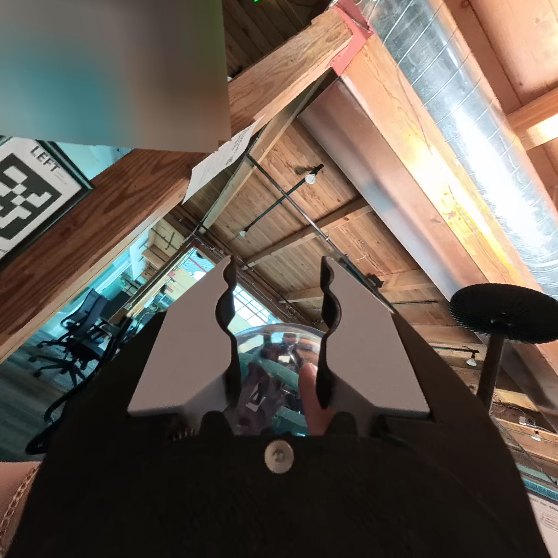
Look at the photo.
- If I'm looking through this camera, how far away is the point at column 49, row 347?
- Around 364.6 cm.
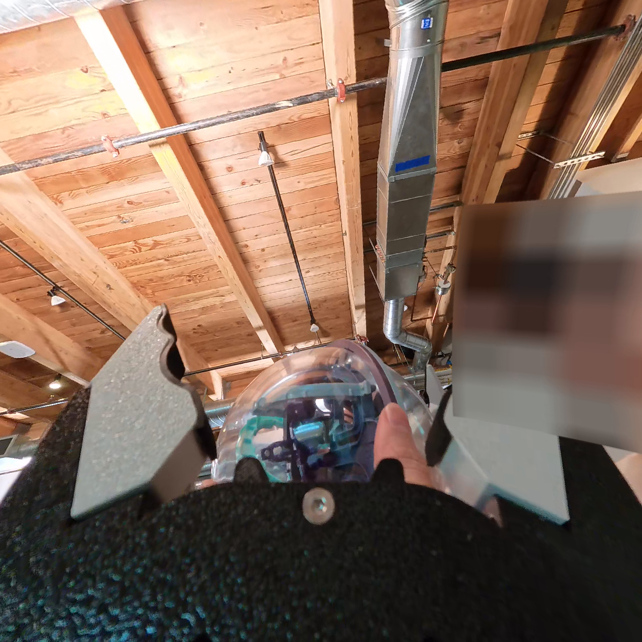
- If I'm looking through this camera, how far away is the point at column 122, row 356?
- Around 9.0 cm.
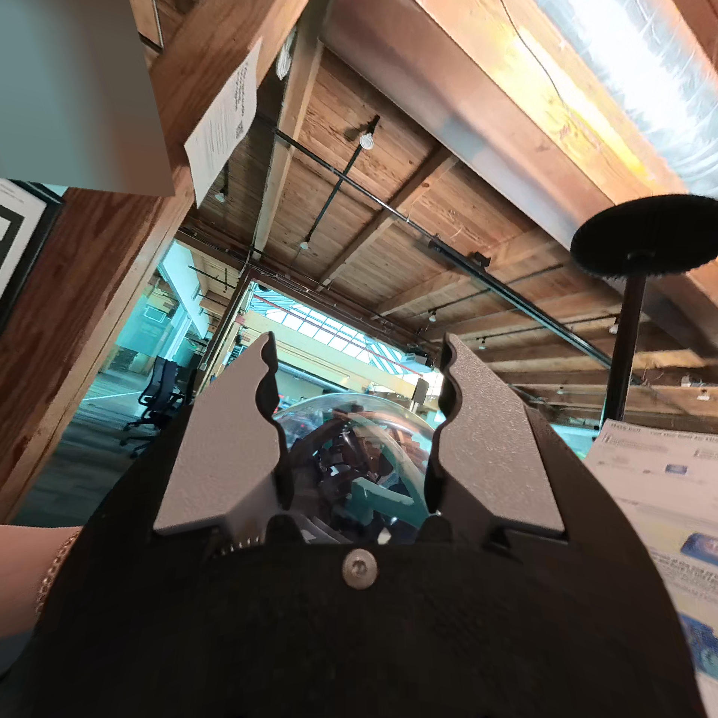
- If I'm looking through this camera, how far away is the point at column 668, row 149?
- Around 139.5 cm.
